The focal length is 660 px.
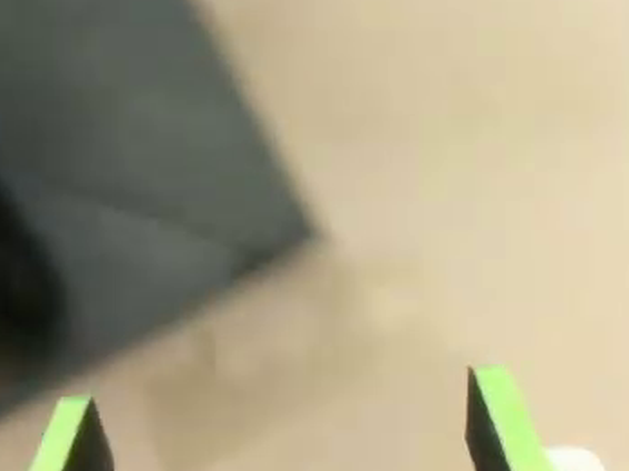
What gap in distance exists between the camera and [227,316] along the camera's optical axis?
0.331 m

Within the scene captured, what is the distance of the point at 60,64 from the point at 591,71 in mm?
287

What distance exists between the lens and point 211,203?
0.272 metres

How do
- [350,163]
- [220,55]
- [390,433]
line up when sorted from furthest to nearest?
[350,163], [390,433], [220,55]

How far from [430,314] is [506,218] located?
6.5 cm

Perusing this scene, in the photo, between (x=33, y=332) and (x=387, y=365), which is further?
(x=387, y=365)

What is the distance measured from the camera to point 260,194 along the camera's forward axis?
0.274 metres

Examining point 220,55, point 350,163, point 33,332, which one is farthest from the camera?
point 350,163

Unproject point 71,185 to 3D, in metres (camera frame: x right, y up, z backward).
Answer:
(-0.103, 0.021, -0.266)

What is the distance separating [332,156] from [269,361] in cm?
11.2

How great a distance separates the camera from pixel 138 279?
26.8cm

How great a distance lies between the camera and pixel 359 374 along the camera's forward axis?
1.060ft

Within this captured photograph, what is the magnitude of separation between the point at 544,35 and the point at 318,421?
0.251 metres

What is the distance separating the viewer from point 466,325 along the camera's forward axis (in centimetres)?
32.6

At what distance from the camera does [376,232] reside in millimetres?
338

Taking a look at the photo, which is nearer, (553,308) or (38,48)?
(38,48)

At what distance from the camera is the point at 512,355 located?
1.057 feet

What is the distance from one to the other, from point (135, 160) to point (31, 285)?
0.223 feet

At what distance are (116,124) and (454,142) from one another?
0.582ft

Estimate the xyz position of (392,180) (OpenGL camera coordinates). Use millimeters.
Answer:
(41, 29, -343)

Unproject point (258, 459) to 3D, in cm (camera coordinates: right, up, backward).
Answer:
(-2.7, -11.2, -31.6)

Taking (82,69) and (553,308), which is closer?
(82,69)

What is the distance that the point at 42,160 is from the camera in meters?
0.264
